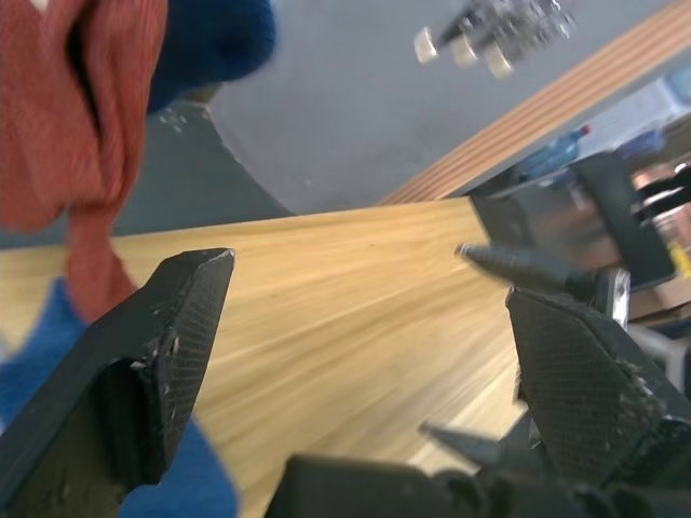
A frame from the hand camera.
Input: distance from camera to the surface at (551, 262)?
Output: Around 19.8 centimeters.
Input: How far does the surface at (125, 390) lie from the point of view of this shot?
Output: I'd say 6.1 centimeters.
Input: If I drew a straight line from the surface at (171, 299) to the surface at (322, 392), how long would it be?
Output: About 28.8 centimeters.
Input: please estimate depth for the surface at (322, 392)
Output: It's roughly 34.0 centimeters from the lens.
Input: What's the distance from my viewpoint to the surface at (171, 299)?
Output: I'd estimate 7.1 centimeters.
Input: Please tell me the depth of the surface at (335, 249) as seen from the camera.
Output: It's about 42.9 centimeters away.
